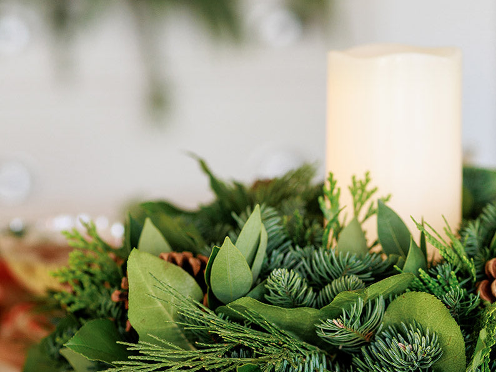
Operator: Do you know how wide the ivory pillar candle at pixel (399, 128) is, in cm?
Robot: Around 8.9 centimeters, I'd say.
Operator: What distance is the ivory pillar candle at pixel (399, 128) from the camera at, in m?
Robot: About 0.688 meters.
